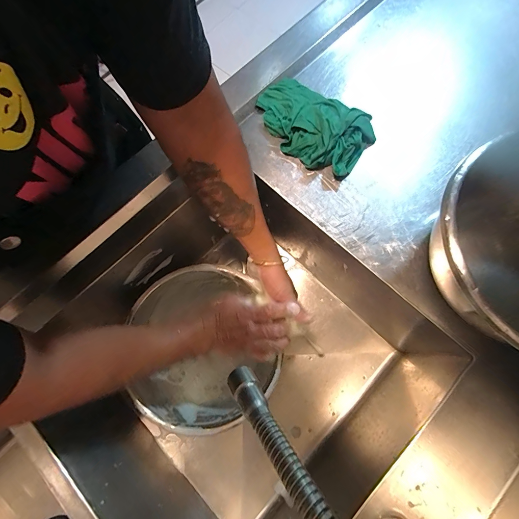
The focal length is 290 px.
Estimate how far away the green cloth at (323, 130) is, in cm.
45.6
